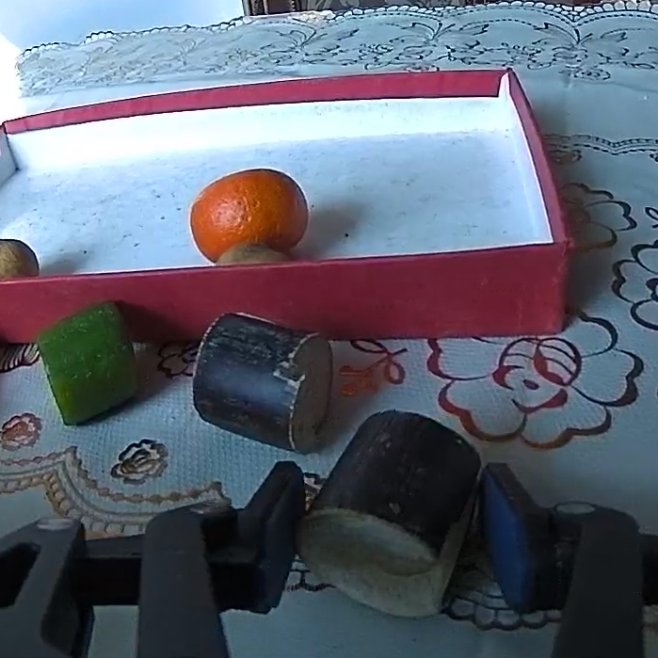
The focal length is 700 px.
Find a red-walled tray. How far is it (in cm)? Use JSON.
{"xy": [439, 230], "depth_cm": 28.5}
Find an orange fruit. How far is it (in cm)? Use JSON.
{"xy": [256, 204], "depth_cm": 24.2}
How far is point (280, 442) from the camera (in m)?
0.18
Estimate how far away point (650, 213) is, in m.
0.28
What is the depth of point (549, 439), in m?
0.19
